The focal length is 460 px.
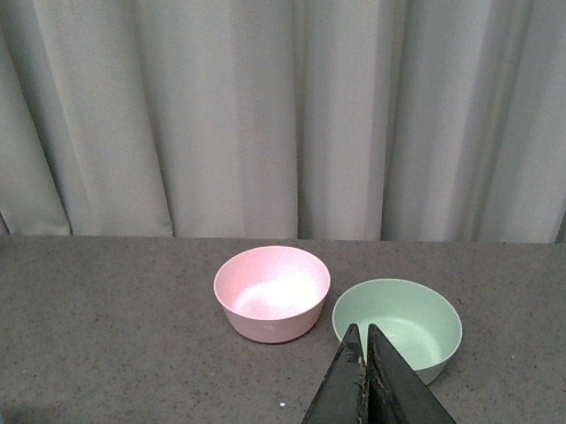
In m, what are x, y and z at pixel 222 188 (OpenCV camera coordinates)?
(-0.077, -0.030, 0.592)

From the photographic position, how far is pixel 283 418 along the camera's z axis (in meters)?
0.376

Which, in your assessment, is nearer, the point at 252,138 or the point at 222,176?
the point at 252,138

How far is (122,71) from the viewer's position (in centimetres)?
51.4

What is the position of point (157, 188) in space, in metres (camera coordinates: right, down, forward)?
(-0.161, -0.030, 0.600)

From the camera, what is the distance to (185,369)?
0.428 meters

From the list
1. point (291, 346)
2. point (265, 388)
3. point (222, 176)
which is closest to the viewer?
point (265, 388)

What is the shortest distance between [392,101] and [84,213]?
1.419 ft

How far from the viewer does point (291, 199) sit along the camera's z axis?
0.599 m

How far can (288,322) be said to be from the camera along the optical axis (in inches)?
16.65

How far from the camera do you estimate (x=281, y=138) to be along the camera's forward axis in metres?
0.552

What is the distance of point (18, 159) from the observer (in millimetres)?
577

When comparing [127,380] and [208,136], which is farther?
[208,136]

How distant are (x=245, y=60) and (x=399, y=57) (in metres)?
0.181

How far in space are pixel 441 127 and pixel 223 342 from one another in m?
0.357

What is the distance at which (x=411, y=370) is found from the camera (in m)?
0.080

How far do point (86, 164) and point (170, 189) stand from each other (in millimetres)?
104

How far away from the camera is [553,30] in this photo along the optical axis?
49.5 centimetres

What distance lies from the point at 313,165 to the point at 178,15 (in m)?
0.230

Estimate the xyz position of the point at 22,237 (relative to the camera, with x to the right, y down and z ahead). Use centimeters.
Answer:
(-35.7, 3.5, 64.6)

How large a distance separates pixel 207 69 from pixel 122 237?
0.266 meters

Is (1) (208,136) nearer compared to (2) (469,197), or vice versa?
(1) (208,136)

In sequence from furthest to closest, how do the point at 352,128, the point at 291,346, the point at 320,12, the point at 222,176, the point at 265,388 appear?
the point at 222,176 > the point at 352,128 > the point at 320,12 > the point at 291,346 > the point at 265,388
